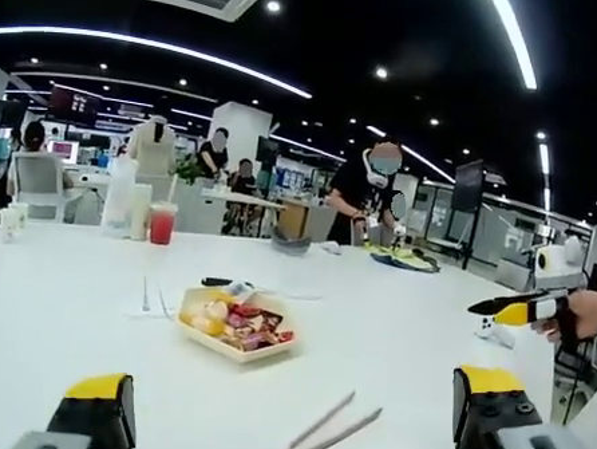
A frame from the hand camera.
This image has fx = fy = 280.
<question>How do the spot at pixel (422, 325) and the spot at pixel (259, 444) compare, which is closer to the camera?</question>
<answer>spot at pixel (259, 444)</answer>
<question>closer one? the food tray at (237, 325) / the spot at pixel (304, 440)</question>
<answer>spot at pixel (304, 440)</answer>
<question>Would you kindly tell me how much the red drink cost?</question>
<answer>Sorry, the photo can't show its price.</answer>
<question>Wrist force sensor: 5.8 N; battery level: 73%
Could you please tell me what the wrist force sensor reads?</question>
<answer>The wrist force sensor reads 5.8 N.</answer>
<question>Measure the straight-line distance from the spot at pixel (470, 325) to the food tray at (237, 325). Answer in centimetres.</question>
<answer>67.0</answer>
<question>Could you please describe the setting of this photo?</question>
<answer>It is an open office-like room with a large white table, a dark ceiling and bright strip lights.</answer>
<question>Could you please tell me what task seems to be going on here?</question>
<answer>It looks like grippers are being used to handle or sort small items, such as the colourful pieces in the tray.</answer>
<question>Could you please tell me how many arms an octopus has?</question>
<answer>Eight arms.</answer>
